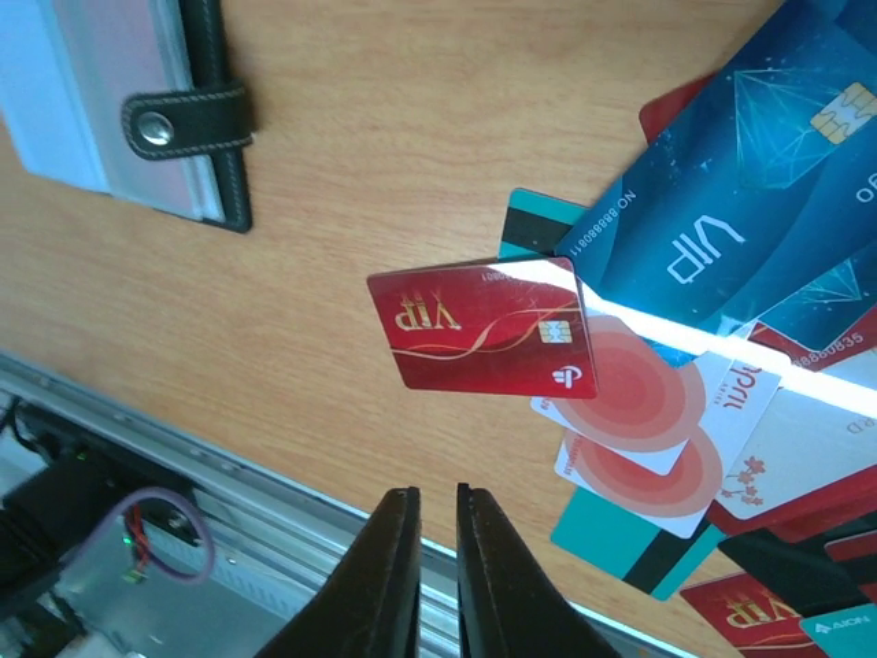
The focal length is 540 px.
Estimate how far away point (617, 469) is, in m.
0.20
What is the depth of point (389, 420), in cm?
25.2
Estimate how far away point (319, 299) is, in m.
0.23
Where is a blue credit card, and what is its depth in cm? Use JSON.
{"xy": [750, 195], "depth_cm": 13.4}
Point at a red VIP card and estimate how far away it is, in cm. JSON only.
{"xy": [498, 328], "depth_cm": 19.5}
